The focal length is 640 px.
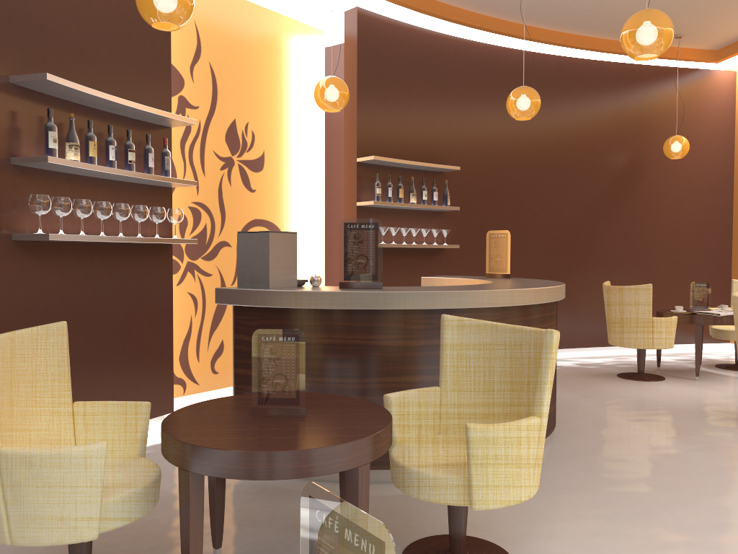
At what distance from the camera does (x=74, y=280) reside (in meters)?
4.01

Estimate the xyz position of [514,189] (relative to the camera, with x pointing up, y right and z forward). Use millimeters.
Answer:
(1072, 1778, 7823)

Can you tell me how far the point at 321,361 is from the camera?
3613mm

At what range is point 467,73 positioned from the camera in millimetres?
7435

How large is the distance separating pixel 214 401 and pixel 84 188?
209 cm

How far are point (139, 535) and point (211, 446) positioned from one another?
122cm

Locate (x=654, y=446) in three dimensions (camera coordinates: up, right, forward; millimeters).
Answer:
(-1157, 1948, 4356)

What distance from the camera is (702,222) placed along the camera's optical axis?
8.65m

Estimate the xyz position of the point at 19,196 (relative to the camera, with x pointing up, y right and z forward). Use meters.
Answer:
(0.45, -1.97, 3.59)

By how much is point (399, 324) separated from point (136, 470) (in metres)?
1.62

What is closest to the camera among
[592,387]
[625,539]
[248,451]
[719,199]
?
[248,451]

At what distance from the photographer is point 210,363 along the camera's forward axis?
6.06 metres

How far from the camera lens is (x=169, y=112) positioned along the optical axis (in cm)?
475

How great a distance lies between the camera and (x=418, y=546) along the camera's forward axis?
112 inches

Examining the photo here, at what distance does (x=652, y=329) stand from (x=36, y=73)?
580 cm

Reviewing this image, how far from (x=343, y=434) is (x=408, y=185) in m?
5.05

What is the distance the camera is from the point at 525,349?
2819 mm

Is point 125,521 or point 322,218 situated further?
point 322,218

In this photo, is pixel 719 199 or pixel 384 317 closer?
pixel 384 317

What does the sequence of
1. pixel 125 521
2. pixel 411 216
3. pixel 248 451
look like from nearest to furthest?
pixel 248 451 → pixel 125 521 → pixel 411 216

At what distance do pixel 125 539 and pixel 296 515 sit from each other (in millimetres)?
801

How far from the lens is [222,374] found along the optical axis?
6.18m

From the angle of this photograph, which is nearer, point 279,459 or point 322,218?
point 279,459
